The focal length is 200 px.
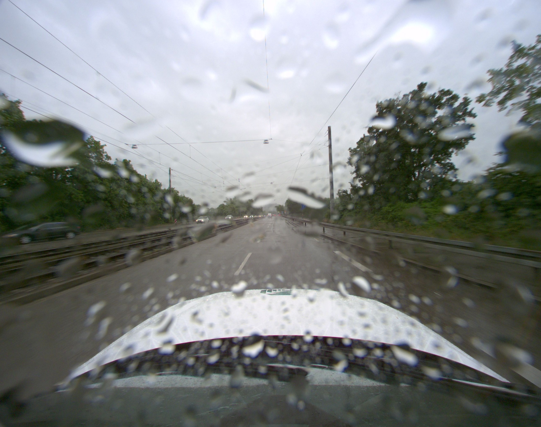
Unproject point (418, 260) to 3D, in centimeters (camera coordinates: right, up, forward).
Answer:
(423, -139, 594)

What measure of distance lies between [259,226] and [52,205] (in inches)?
888

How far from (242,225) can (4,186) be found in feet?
81.4

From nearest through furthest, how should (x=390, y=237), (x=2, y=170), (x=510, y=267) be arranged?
(x=510, y=267) → (x=390, y=237) → (x=2, y=170)

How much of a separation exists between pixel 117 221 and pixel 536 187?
3813cm

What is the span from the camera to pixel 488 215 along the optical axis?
791 centimetres

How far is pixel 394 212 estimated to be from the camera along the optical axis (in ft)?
43.3

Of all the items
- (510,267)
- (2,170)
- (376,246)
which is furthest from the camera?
(2,170)

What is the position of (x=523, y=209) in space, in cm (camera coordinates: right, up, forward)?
(818, 8, 663)

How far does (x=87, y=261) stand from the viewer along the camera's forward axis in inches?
262

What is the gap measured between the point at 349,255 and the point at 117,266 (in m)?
7.24

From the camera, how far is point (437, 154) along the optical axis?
46.0 feet

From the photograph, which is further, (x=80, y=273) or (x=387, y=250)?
(x=387, y=250)

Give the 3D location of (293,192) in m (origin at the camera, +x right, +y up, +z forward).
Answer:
(2.62, 2.62, 27.71)

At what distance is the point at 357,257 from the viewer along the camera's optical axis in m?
6.92

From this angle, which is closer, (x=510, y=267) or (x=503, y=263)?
(x=510, y=267)

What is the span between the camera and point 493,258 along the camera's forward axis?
4.34 metres

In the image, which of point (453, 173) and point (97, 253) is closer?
point (97, 253)

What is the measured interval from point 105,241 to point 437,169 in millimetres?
23080

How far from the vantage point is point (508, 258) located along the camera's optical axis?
4089 mm

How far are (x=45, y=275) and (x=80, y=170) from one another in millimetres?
26469

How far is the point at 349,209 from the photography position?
22.5 meters

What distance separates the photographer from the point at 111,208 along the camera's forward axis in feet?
94.9
